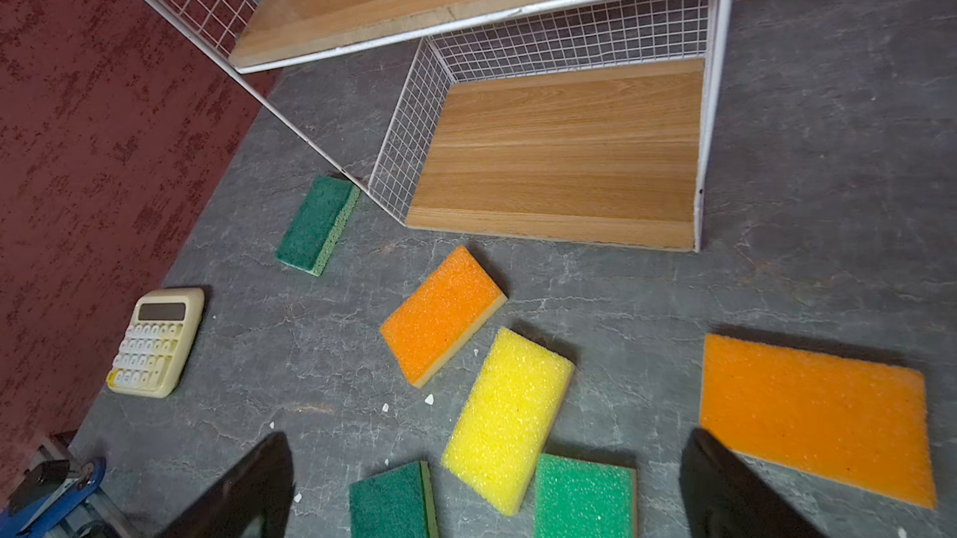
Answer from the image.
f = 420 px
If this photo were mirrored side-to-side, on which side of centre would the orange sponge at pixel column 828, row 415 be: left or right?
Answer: Left.
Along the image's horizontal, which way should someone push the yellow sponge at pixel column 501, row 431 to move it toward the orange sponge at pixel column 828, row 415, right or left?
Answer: Right.
